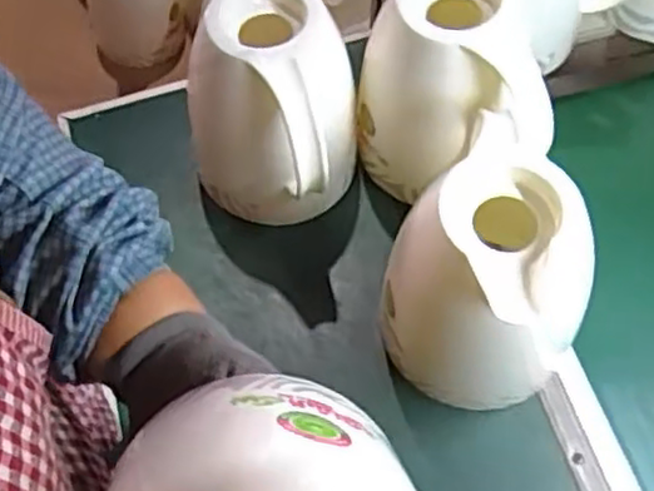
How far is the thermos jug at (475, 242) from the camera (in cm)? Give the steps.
Opposite edges: (564, 170), (416, 387)
Physical span ≈ 18.9 cm
Apparent span = √((564 − 416)² + (387 − 170)²) = 263 px
Focal length ≈ 820 px
Depth = focal length × physical span ÷ apparent span = 820 × 18.9 ÷ 263 = 58.9 cm
